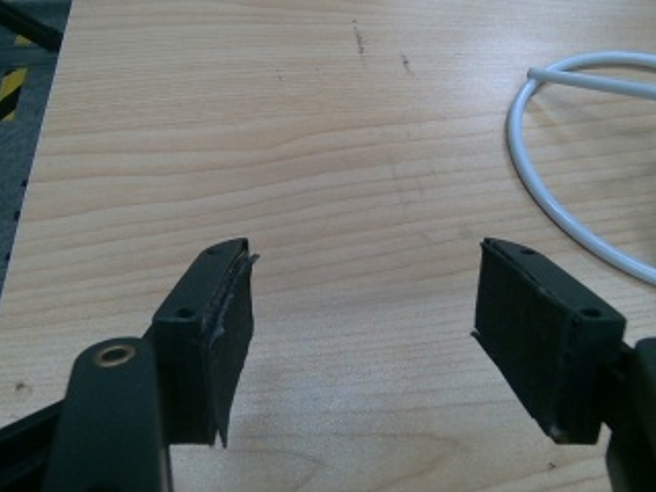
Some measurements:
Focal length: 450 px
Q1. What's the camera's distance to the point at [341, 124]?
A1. It's 199 mm away.

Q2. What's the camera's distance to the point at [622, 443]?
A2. It's 67 mm away.

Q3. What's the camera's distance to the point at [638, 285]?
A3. It's 164 mm away.

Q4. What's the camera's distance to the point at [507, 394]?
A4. It's 144 mm away.

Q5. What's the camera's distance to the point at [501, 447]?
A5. It's 136 mm away.

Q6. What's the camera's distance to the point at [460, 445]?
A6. It's 136 mm away.

